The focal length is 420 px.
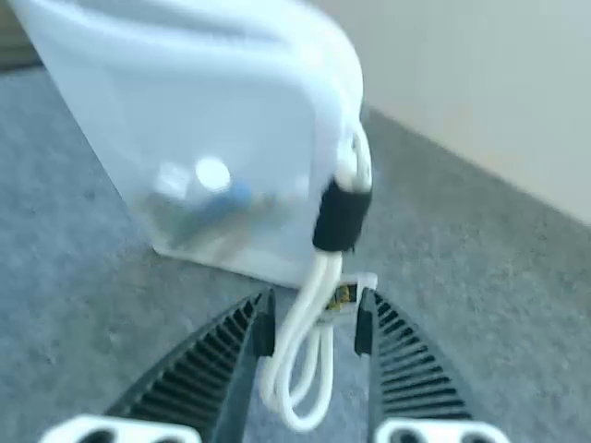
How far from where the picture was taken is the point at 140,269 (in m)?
0.282

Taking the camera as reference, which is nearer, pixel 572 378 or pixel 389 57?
pixel 572 378

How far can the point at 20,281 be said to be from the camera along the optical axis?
0.863 feet

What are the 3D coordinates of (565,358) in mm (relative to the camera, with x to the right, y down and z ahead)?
(170, 90, 273)

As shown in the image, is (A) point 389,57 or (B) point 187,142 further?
(A) point 389,57

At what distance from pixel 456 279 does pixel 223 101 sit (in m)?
0.241

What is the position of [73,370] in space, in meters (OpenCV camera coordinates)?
(-0.126, 0.080, 0.225)

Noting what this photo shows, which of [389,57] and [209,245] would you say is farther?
[389,57]

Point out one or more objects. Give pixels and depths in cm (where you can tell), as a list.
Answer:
- cord (323, 277)
- pouch (211, 119): 15.9 cm

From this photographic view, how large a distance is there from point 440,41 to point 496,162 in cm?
13.9

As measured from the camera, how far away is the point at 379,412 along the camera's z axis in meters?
0.081

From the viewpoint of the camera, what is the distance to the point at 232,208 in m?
0.216

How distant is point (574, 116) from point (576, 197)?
0.077 meters

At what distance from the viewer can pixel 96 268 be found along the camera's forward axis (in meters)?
0.279

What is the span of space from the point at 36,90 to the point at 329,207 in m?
0.445

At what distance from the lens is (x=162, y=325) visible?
25.2 cm

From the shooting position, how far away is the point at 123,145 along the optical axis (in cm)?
19.0

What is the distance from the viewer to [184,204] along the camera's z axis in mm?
222
